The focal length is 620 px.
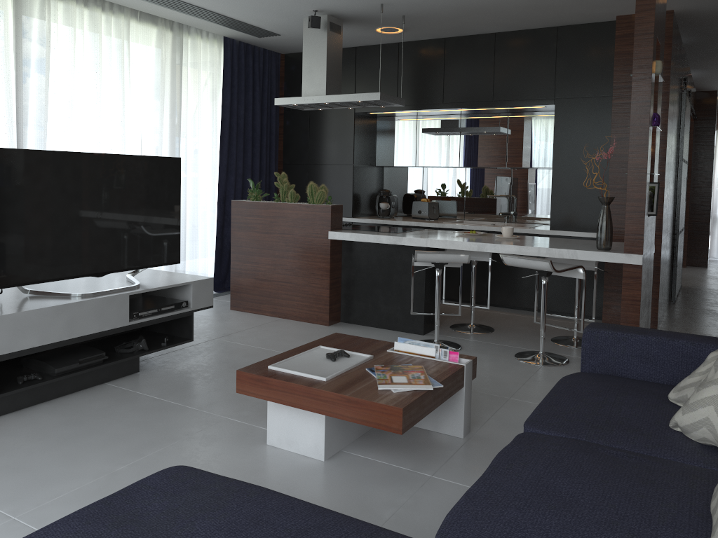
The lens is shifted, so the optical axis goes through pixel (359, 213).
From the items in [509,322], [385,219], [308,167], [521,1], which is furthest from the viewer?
[308,167]

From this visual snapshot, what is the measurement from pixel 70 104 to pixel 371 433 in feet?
11.5

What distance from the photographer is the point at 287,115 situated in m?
6.93

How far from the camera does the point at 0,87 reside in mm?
4394

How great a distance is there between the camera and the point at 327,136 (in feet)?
21.9

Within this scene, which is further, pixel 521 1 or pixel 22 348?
pixel 521 1

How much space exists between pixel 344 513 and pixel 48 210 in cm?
222

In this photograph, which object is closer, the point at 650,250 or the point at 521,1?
the point at 650,250

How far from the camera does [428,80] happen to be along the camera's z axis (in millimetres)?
6052

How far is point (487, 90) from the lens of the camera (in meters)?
5.75

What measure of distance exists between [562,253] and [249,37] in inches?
150

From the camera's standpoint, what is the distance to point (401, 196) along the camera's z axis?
700cm

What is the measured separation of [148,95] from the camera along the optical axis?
546 centimetres

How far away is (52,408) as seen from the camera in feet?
10.1

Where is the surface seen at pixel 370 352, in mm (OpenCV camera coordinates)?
(56, 671, 2989)

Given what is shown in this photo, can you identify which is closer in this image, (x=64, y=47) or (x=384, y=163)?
(x=64, y=47)

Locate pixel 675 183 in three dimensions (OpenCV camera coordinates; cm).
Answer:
(308, -30, 603)

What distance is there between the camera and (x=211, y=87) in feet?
20.1

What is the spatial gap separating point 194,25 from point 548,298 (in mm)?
4070

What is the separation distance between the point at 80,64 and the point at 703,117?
8.23 m

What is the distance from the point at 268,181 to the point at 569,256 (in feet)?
12.5

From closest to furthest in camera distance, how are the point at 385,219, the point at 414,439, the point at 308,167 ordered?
1. the point at 414,439
2. the point at 385,219
3. the point at 308,167

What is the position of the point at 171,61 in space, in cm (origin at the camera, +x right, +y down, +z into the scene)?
(-173, -141, 571)
